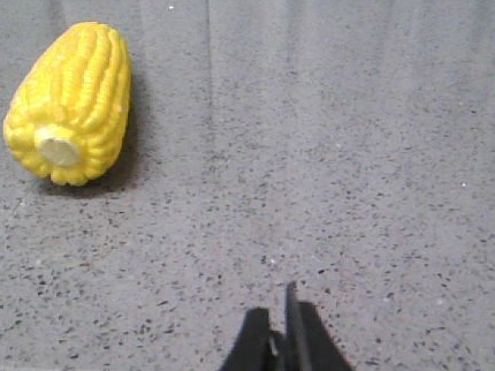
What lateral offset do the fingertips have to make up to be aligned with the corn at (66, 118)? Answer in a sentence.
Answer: The off-center distance of the corn at (66, 118) from the gripper centerline is 9.3cm to the left.
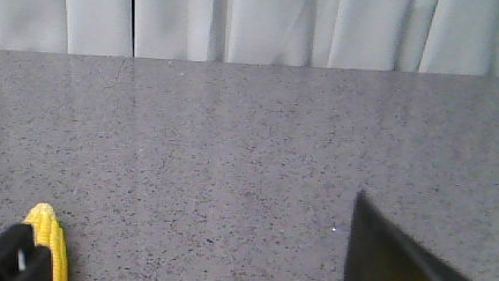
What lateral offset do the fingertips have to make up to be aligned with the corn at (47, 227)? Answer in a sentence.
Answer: The off-center distance of the corn at (47, 227) from the gripper centerline is 10.5cm to the left.
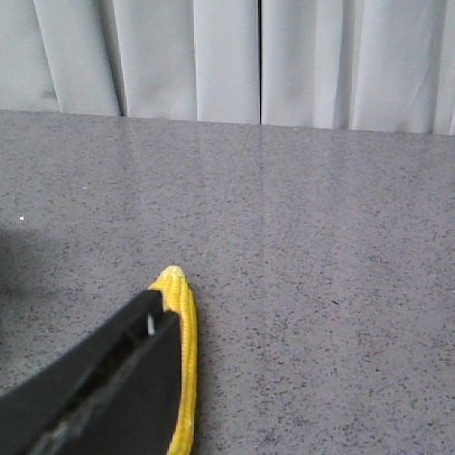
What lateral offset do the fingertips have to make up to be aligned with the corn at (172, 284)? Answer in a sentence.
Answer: The off-center distance of the corn at (172, 284) from the gripper centerline is 11.0cm to the left.
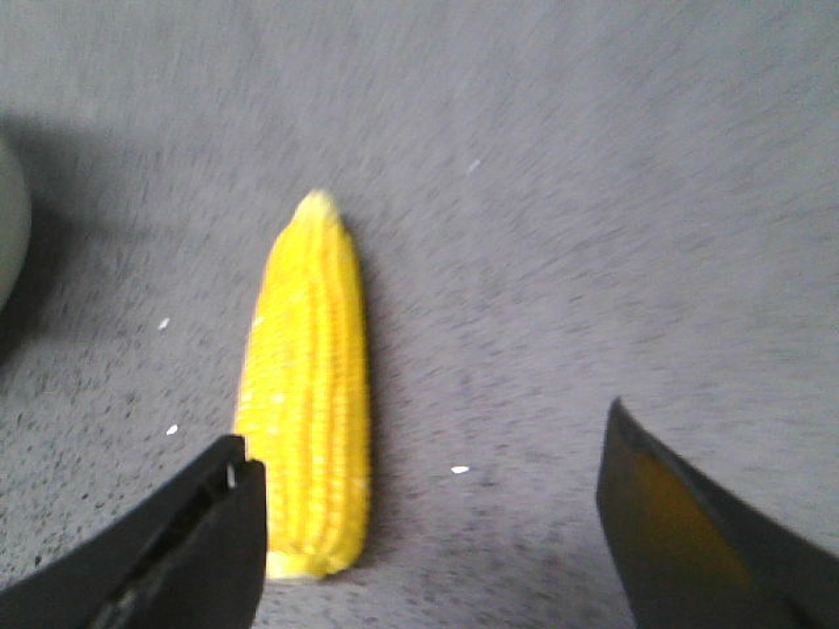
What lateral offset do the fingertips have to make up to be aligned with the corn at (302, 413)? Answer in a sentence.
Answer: The off-center distance of the corn at (302, 413) from the gripper centerline is 4.6cm to the left.
